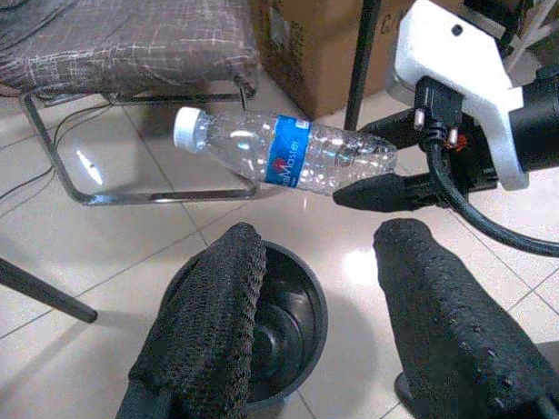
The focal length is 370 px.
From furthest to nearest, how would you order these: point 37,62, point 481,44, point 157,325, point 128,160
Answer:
1. point 128,160
2. point 37,62
3. point 481,44
4. point 157,325

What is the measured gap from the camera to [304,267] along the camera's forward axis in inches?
21.88

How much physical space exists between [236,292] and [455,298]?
0.131 ft

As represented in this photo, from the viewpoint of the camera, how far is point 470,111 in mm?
159

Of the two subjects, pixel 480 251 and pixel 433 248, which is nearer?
pixel 433 248

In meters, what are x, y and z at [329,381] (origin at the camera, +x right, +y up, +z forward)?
(0.094, -0.324, 0.692)

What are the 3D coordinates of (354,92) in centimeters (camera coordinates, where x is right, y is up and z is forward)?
(15.5, 24.4, 76.3)

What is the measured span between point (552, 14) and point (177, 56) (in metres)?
1.126

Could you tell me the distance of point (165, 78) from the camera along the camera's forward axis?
1.938 feet

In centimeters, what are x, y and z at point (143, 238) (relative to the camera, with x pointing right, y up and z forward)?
(-31.3, -6.7, 85.2)

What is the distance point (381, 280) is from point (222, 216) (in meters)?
0.794

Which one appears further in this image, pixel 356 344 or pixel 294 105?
pixel 294 105

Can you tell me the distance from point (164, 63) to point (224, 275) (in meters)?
0.579

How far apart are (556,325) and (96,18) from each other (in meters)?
1.048

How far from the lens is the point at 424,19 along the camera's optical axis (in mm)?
154

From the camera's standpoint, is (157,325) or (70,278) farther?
(70,278)

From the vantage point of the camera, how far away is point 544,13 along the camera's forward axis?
3.139 feet

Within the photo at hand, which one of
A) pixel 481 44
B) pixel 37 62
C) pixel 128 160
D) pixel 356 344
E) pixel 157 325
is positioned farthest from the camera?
pixel 128 160

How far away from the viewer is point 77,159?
95.4cm

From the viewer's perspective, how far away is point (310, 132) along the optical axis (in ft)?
0.744

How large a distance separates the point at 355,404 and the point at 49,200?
2.708 ft

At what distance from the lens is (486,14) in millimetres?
1074

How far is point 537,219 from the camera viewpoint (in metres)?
0.866
